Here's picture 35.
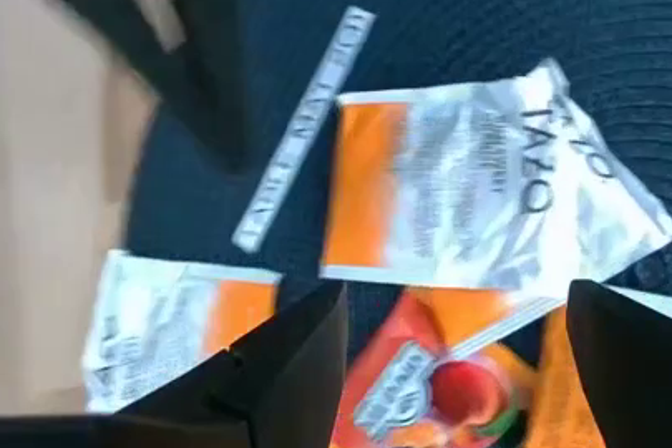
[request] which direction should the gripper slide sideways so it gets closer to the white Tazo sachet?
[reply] right
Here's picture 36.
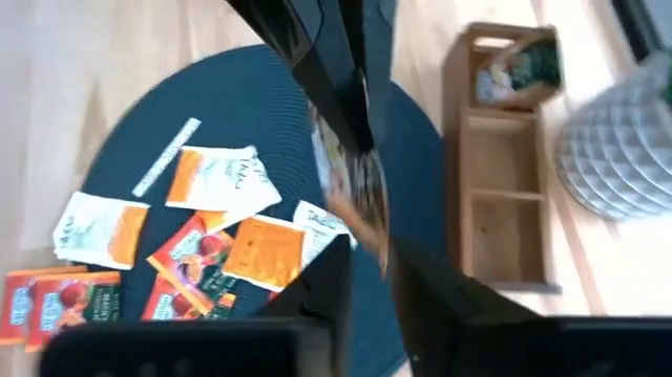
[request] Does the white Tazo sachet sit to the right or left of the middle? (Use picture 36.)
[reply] left
